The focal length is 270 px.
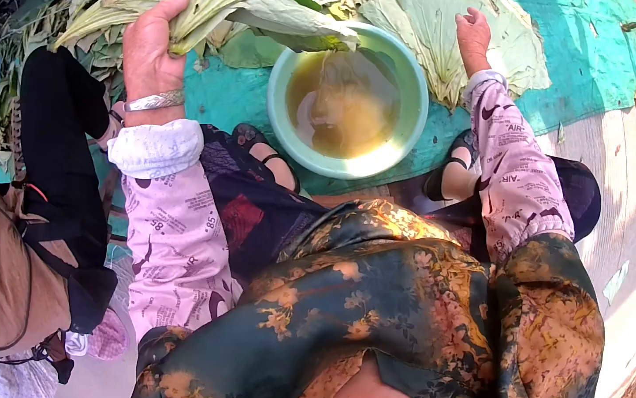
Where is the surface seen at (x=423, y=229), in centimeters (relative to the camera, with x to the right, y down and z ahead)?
(14.2, 4.1, 34.3)

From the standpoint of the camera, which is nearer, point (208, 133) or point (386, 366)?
point (386, 366)

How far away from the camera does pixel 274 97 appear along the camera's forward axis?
561 millimetres

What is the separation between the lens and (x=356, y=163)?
59.4 cm

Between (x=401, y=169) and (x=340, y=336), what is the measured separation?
517mm

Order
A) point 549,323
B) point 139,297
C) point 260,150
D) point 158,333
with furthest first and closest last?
point 260,150
point 139,297
point 158,333
point 549,323

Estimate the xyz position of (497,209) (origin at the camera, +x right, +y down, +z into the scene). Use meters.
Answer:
(0.213, 0.013, 0.269)

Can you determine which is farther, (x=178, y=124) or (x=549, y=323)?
(x=178, y=124)

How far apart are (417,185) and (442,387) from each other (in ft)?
1.896

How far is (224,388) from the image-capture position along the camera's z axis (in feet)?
0.548

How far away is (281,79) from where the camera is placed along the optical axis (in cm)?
55.8

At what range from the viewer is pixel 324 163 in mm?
593

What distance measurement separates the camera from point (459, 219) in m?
0.373

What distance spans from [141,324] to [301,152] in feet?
1.538

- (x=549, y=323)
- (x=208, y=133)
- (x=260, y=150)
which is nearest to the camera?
(x=549, y=323)

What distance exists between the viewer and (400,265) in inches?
8.78

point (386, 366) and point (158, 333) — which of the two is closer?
point (386, 366)

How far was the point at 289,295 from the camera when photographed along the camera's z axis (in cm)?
22.8

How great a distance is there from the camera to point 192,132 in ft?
0.733

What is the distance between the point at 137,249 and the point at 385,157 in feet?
1.633

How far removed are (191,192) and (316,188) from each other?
0.466 m

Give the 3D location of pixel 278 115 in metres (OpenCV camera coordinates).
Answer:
(-0.088, -0.185, 0.577)

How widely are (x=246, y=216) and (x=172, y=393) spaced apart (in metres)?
0.228
